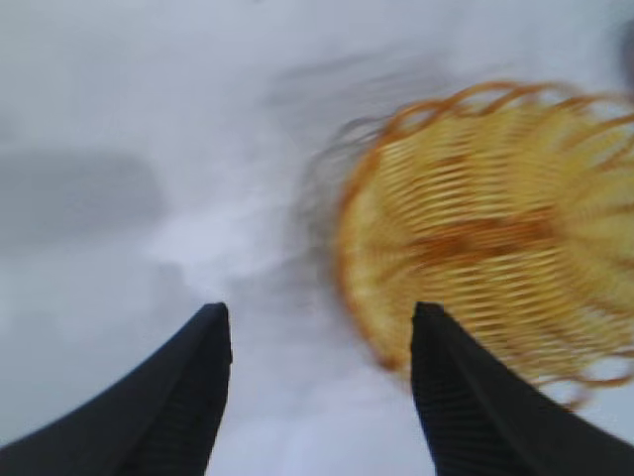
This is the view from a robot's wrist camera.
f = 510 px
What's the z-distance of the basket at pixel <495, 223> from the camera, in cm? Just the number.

20.3

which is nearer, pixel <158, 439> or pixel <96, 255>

pixel <158, 439>

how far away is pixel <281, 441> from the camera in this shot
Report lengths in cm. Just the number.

20.4

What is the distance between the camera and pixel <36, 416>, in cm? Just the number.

18.2

